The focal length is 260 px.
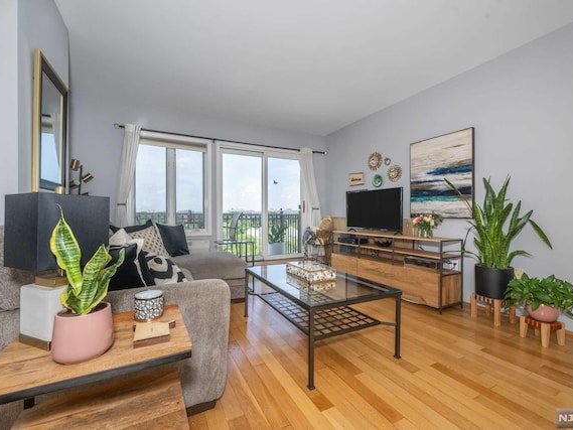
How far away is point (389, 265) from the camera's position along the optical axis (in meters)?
3.12

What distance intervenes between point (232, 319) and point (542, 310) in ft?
8.35

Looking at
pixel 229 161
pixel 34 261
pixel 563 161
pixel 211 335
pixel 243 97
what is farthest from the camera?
pixel 229 161

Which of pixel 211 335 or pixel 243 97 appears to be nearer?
pixel 211 335

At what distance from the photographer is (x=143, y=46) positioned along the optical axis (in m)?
2.44

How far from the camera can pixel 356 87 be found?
10.7 ft

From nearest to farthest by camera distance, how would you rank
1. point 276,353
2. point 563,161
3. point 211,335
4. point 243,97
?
1. point 211,335
2. point 276,353
3. point 563,161
4. point 243,97

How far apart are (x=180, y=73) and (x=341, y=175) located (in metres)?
3.12

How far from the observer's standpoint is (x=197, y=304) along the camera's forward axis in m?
1.21

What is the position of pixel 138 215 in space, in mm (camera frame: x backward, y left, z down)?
(-3811, 2242, 2)

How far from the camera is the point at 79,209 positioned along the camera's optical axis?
0.88 m

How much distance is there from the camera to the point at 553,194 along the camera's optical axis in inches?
89.8

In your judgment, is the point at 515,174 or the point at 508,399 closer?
the point at 508,399

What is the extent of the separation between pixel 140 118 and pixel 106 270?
3679 millimetres

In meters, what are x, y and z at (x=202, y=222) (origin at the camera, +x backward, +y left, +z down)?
(-4.25, 1.41, 0.12)

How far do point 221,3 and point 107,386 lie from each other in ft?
8.07

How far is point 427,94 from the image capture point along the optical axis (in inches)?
130

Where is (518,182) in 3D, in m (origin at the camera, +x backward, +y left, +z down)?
(-2.51, -2.22, -0.31)

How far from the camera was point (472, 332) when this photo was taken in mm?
2195

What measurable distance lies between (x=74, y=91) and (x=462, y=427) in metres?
4.94

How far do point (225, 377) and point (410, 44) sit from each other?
3080 mm

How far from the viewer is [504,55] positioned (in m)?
2.59

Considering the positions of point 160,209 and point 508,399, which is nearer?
point 508,399
